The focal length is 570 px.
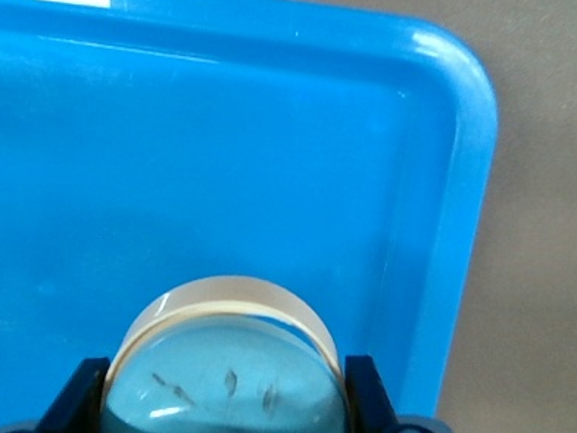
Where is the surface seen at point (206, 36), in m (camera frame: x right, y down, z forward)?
(-0.028, -0.062, 0.189)

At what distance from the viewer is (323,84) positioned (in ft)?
0.71

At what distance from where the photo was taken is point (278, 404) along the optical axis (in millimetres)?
123

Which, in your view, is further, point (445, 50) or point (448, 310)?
point (448, 310)

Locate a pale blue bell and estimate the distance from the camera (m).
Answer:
(227, 383), 0.122 m

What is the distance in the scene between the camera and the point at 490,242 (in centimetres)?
23.0

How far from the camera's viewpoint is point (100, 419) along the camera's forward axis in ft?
0.43

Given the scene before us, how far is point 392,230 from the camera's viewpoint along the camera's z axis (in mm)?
229

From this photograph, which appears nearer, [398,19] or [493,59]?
[398,19]

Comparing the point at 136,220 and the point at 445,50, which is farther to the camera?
the point at 136,220

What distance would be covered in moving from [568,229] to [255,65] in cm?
13.8

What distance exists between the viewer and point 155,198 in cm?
23.4

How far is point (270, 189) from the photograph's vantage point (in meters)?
0.23

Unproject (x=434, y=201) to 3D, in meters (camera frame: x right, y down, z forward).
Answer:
(0.051, -0.006, 0.203)

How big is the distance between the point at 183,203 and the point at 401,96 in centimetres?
9.7

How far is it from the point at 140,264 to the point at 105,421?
0.390 ft

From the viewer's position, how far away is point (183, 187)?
0.23 metres

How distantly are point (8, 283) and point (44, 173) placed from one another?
0.179 feet
